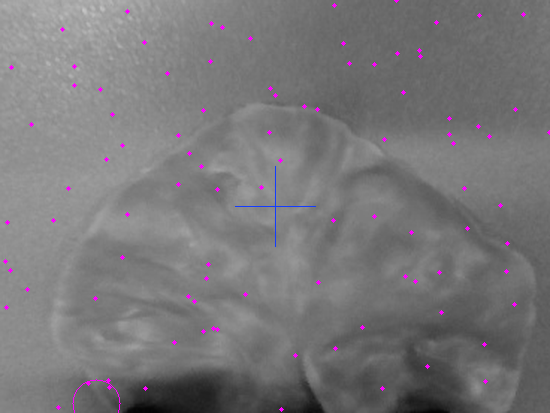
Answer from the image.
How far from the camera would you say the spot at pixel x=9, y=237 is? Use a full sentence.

Seen from the camera, the spot at pixel x=9, y=237 lies at a depth of 13.9 centimetres.

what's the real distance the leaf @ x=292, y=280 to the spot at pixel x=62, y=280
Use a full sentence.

The leaf @ x=292, y=280 and the spot at pixel x=62, y=280 sit about 5.3 centimetres from each other.

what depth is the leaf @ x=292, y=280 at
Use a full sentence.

The z-distance from the camera to the leaf @ x=292, y=280 is 12.5 centimetres.

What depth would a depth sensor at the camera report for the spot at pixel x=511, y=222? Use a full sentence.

Looking through the camera, the spot at pixel x=511, y=222 is about 12.8 centimetres away.

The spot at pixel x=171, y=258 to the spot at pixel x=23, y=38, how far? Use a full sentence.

The spot at pixel x=171, y=258 and the spot at pixel x=23, y=38 sit about 5.5 centimetres from each other.

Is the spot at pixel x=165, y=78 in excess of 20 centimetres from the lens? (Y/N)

N

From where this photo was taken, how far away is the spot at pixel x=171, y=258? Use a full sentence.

From the lens, the spot at pixel x=171, y=258 is about 13.0 centimetres away.

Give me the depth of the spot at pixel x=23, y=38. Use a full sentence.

As far as I can tell, the spot at pixel x=23, y=38 is 12.6 centimetres from the camera.

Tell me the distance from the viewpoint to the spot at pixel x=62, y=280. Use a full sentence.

The photo places the spot at pixel x=62, y=280 at a depth of 13.6 centimetres.

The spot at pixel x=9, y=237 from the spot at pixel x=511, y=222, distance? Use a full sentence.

The real-world distance between the spot at pixel x=9, y=237 and the spot at pixel x=511, y=222 is approximately 11.5 centimetres.

